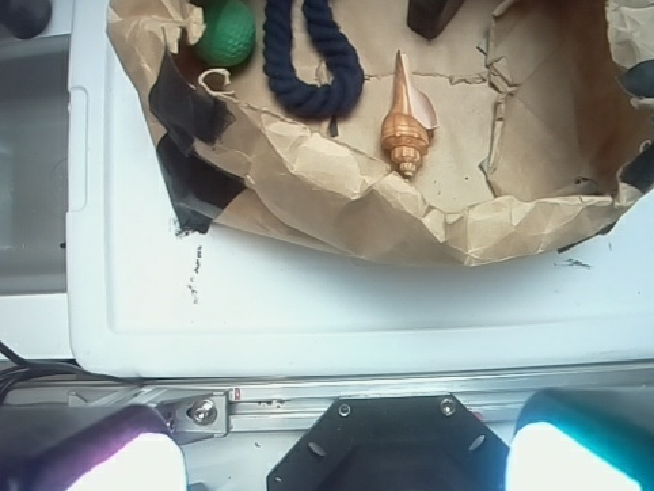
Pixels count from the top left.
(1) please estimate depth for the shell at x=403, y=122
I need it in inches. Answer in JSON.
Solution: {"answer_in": 10.1}
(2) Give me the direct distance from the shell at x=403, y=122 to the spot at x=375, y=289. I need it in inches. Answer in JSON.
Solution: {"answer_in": 3.9}
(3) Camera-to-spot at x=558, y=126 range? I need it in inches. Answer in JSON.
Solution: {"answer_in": 10.5}
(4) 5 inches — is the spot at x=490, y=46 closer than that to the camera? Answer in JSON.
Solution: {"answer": false}
